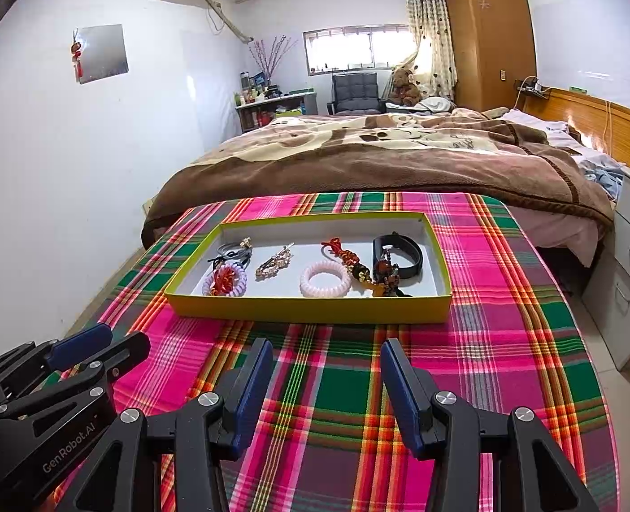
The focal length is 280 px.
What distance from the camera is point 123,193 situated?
4.372 feet

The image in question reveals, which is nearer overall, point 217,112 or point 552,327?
point 552,327

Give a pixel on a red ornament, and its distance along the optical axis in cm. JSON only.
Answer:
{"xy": [224, 283], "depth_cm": 28.8}

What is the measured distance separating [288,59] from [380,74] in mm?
989

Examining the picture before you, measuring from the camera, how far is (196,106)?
1887mm

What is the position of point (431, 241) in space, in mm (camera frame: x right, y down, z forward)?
(128, -17, 286)

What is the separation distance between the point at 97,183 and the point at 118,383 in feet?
4.805

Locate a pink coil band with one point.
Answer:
(325, 279)

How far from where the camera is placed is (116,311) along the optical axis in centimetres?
29.9

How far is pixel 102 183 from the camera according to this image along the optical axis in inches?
45.96

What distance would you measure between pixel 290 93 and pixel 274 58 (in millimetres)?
497

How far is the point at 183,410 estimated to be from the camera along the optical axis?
0.220 ft

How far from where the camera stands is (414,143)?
3.107ft

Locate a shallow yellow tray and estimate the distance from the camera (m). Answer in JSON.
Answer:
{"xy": [309, 310], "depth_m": 0.231}

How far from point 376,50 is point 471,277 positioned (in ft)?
9.923

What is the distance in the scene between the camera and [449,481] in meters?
0.040

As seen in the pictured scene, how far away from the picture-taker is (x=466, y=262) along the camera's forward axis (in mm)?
282

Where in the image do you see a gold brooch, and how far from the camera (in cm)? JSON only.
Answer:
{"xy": [275, 265], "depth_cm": 31.9}

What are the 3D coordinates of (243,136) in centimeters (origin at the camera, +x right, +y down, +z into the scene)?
(-34.7, -58.5, 122.6)

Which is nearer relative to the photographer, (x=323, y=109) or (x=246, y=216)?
(x=246, y=216)

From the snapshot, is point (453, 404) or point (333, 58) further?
point (333, 58)
